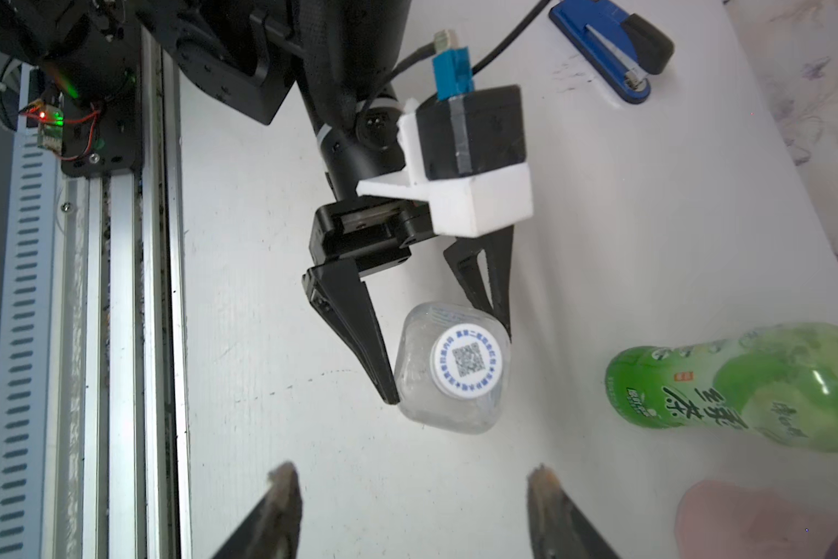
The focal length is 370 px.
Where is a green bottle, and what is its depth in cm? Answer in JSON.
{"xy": [802, 383], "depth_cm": 19.7}
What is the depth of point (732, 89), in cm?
46.6
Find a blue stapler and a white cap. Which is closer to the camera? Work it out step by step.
Blue stapler: pixel (615, 38), depth ≈ 41.9 cm
White cap: pixel (466, 351), depth ≈ 15.4 cm
Depths: 15.4 < 41.9
Closer: white cap
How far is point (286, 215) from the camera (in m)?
0.379
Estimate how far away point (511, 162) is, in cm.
13.3
